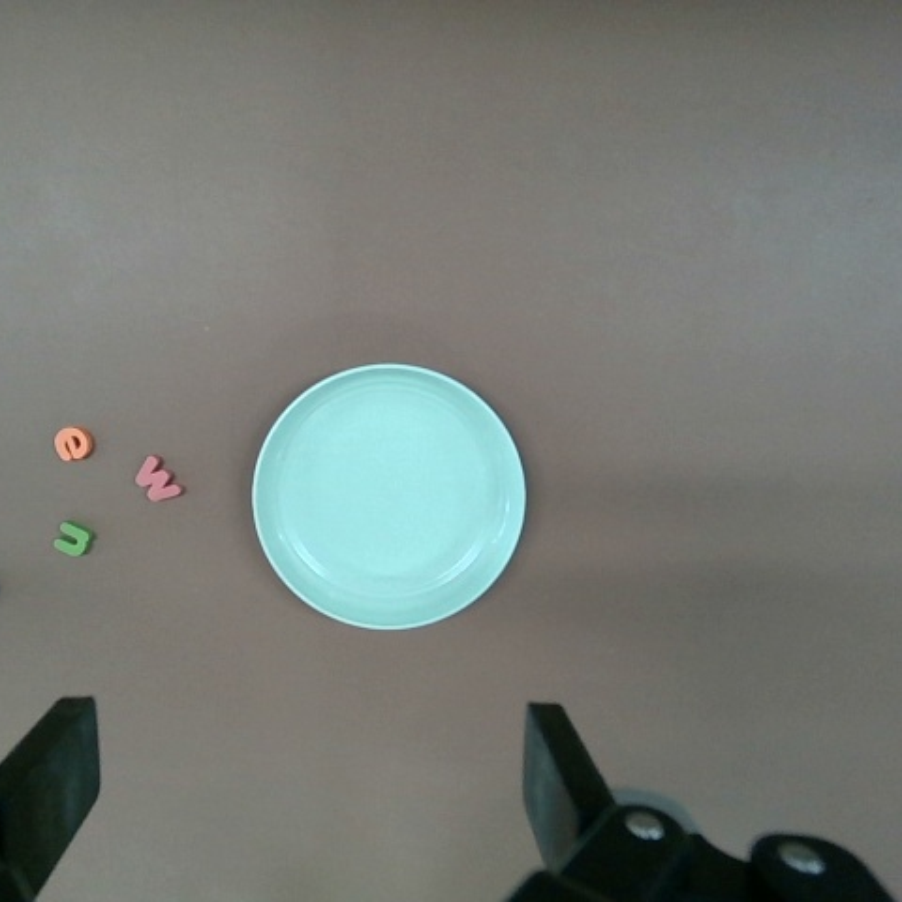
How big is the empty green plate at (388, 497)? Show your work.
True span ≈ 19.8 cm
Edges: (252, 496), (525, 496)
Span in the image = 525 - 252 = 273 px
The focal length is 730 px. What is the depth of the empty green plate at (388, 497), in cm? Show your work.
Distance from the camera = focal length × true span / span in the image = 730 × 19.8 / 273 = 52.9 cm
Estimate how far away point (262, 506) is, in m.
0.535
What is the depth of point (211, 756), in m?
0.599
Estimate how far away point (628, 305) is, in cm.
52.4
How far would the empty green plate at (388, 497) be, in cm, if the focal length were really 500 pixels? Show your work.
Distance from the camera = focal length × true span / span in the image = 500 × 19.8 / 273 = 36.3 cm
